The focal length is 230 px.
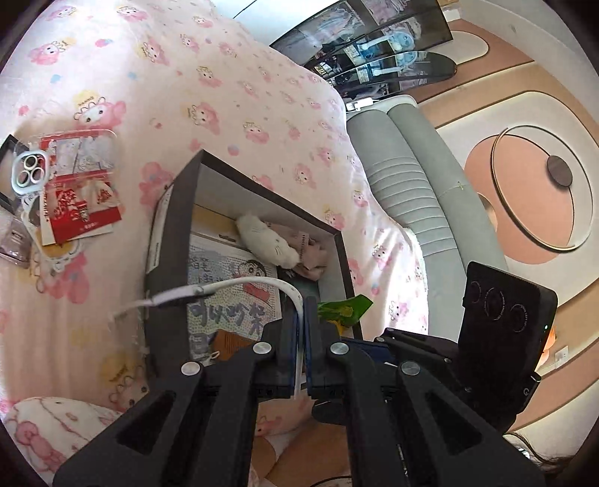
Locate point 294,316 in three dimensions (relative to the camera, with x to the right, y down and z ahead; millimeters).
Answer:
(-1, 32, 101)

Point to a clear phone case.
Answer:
[34,169]

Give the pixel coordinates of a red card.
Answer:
[79,202]

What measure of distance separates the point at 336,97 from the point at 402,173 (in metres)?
0.526

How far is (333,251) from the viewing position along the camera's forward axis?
0.427m

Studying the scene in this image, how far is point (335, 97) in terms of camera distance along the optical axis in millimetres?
1013

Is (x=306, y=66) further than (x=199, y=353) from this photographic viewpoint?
Yes

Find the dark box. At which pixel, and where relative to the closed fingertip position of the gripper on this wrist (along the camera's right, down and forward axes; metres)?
(169,225), offset (-0.123, -0.053, 0.067)

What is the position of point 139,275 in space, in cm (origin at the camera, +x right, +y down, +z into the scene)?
(-16.9, 3.3, 20.4)

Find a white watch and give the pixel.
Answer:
(180, 294)

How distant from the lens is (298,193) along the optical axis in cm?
54.7

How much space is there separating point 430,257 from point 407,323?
36.2 cm

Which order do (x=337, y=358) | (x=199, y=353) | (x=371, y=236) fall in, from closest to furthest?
1. (x=337, y=358)
2. (x=199, y=353)
3. (x=371, y=236)

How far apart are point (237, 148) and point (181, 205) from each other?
0.282 m

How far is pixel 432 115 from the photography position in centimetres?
112.9

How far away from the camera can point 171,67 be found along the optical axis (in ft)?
1.018

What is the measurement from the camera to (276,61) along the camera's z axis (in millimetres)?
787

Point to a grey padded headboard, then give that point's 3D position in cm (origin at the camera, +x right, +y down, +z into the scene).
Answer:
[404,169], at (51.7, -36.3, 98.5)

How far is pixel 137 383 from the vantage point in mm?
157

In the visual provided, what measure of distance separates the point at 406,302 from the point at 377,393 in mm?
640

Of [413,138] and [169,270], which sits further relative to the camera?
[413,138]

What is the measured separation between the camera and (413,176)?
0.960 metres
